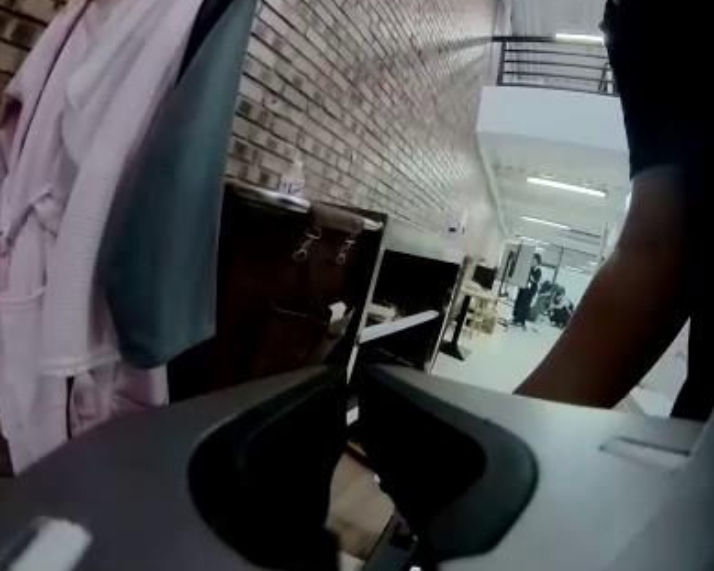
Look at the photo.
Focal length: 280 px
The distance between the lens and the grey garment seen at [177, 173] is twenty-two centimetres.
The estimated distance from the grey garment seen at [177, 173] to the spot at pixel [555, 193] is five hundred eleven centimetres.
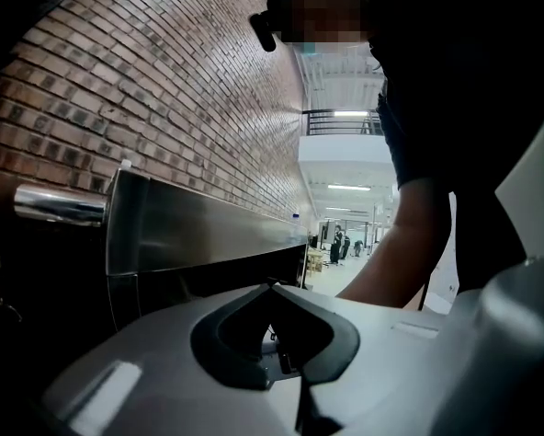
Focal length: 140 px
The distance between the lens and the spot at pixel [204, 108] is fifty-nine centimetres.
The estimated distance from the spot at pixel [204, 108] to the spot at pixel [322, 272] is four hundred forty-two centimetres.
